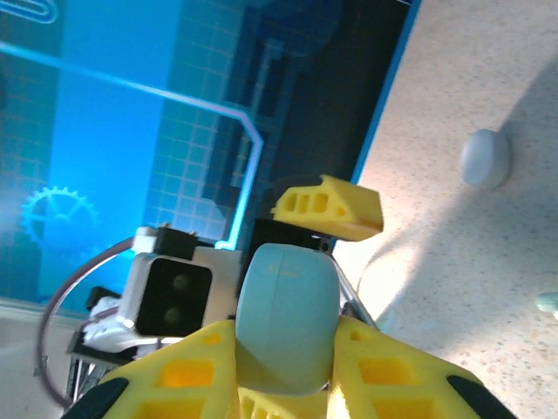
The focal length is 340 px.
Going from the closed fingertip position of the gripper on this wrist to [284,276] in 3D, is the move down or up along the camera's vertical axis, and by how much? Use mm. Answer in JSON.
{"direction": "up", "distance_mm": 19}

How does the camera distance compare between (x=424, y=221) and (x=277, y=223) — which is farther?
(x=424, y=221)

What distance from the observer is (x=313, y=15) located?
25.31 inches

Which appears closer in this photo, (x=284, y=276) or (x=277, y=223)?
(x=284, y=276)

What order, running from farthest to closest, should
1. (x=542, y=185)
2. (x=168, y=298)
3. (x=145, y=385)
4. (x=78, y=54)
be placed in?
(x=78, y=54)
(x=542, y=185)
(x=168, y=298)
(x=145, y=385)

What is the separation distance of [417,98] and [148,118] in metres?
0.489

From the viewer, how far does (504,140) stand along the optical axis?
325 millimetres

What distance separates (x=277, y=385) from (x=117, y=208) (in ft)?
2.351

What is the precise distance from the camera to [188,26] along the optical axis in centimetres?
62.5

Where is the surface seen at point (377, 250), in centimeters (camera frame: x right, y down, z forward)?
(15.3, 5.9, 53.5)

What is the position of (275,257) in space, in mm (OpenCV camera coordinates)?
(-1, 12, 91)

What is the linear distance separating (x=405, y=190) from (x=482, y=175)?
0.573 ft

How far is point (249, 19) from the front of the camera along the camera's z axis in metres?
0.633

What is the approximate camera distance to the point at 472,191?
363 mm

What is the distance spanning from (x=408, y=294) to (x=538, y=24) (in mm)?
317

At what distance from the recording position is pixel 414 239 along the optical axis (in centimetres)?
44.6

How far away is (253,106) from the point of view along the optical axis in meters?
0.680

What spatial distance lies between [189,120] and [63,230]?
35.6cm

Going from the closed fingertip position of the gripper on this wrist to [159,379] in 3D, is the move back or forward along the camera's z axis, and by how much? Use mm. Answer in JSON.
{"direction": "back", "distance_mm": 24}

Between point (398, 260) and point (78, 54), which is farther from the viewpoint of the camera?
point (78, 54)

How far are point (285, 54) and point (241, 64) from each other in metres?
0.086

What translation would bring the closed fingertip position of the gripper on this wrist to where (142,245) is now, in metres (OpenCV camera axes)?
(-0.084, -0.015, 0.111)

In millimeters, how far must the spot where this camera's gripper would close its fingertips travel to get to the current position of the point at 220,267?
130

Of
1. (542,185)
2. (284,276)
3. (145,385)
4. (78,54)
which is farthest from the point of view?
(78,54)

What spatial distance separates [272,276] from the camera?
8.6 centimetres

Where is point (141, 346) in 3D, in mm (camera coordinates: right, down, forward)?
(-164, 157, 401)

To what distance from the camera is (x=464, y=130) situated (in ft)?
1.316
